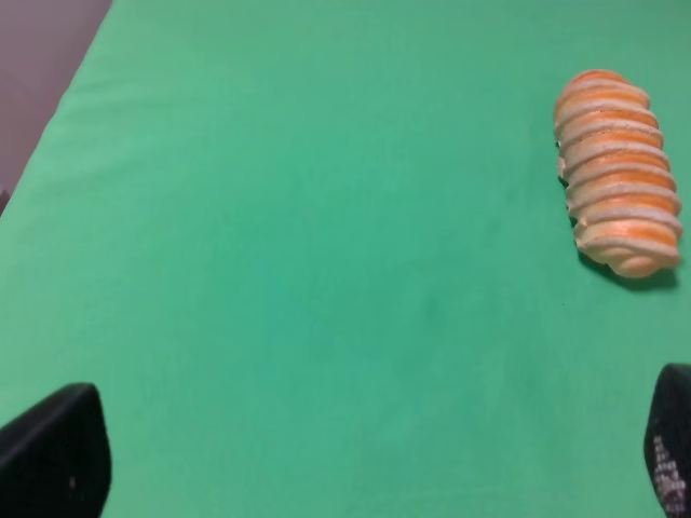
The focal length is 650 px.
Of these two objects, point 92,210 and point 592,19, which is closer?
point 92,210

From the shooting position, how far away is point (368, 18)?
1.624 feet

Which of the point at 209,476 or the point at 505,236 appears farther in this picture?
the point at 505,236

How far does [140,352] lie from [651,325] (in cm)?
28.8

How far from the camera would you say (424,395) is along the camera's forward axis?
35.4 cm

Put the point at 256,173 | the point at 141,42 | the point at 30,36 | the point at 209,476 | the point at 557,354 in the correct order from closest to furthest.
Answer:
the point at 209,476 → the point at 557,354 → the point at 256,173 → the point at 141,42 → the point at 30,36

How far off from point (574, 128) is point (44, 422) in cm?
38.9

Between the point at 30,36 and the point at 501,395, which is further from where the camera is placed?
the point at 30,36

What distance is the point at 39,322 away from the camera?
36.2 centimetres

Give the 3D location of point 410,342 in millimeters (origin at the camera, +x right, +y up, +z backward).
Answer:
(37, -49, -368)

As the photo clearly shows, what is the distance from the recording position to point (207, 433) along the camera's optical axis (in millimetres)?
337

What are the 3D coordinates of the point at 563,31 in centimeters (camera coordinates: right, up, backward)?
(16.4, 16.8, -49.8)

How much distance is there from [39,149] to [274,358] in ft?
0.68

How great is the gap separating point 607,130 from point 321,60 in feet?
0.65

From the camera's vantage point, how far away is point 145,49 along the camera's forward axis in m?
0.47

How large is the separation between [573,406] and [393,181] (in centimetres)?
17.1

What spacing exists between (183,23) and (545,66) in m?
0.27

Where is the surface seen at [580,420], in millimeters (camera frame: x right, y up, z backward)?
(125, -88, -352)

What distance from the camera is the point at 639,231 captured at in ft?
1.22

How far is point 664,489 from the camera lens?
0.337 feet

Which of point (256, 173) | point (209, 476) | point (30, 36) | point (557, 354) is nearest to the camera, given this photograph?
point (209, 476)

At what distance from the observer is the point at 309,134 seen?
17.21 inches

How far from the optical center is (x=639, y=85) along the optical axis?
0.47 meters
